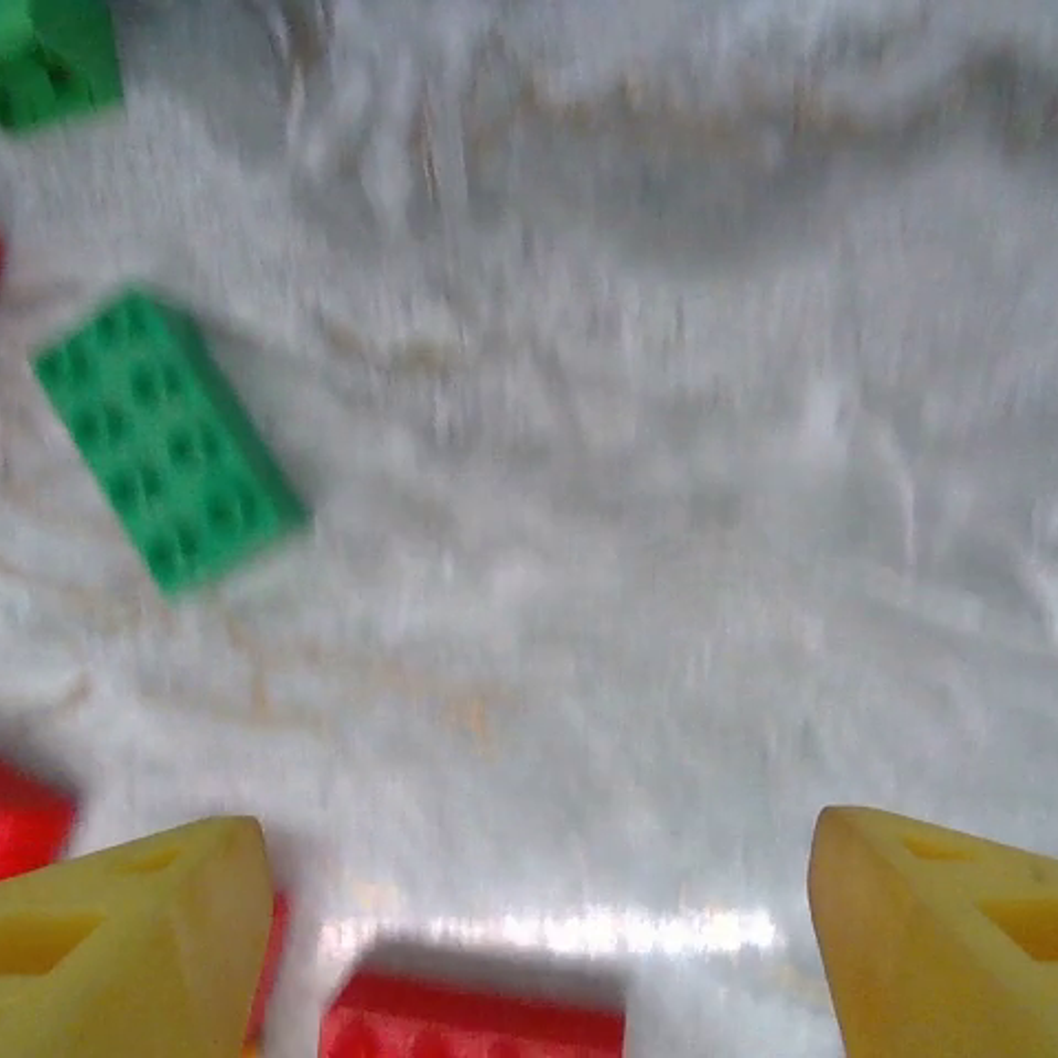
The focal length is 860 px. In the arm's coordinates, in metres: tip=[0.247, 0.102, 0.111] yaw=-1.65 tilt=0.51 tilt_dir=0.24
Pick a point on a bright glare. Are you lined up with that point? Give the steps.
Bright glare: pixel (552, 931)
Going straight down, the gripper lands at: (614, 708)
Offset right in the picture ≈ -0.015 m
Offset up in the picture ≈ -0.050 m
Picture right, in the arm's axes = (cos(yaw), sin(yaw)) = (cos(-1.65), sin(-1.65)) = (-0.079, -0.997)
Picture up, in the arm's axes = (-sin(yaw), cos(yaw)) = (0.997, -0.079)
Move = offset right × picture right + offset up × picture up = -0.015 × (-0.079, -0.997) + (-0.050) × (0.997, -0.079) = (-0.049, 0.019) m
Goal = tip + move = (0.247, 0.102) + (-0.049, 0.019) = (0.198, 0.121) m
Length of the move = √((-0.049)² + 0.019²) = 0.053 m
Lined up (within 0.02 m)? 0.053 ≥ 0.02, so no
